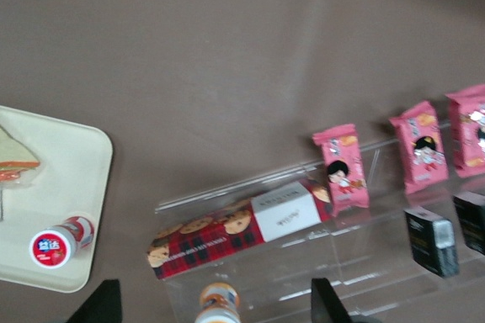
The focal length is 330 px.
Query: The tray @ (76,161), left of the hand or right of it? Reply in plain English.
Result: With the gripper as reference, the tray @ (76,161) sits to the left.
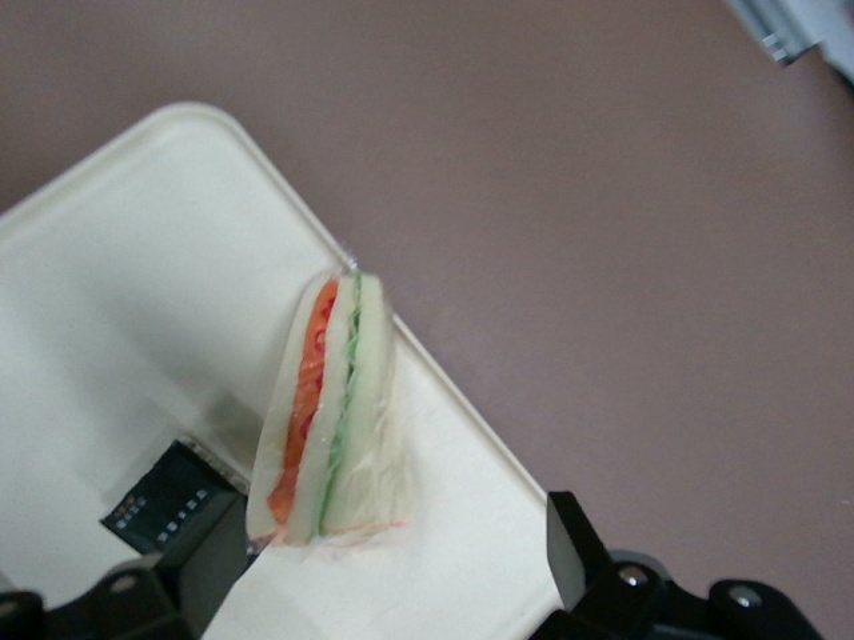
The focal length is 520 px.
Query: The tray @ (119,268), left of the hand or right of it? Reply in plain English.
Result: With the gripper as reference, the tray @ (119,268) sits to the left.
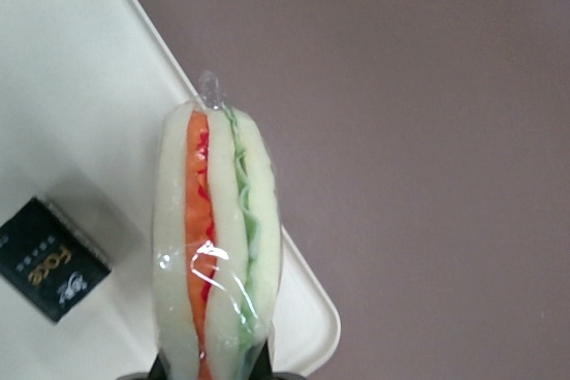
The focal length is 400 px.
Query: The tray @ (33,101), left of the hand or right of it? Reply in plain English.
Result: With the gripper as reference, the tray @ (33,101) sits to the left.
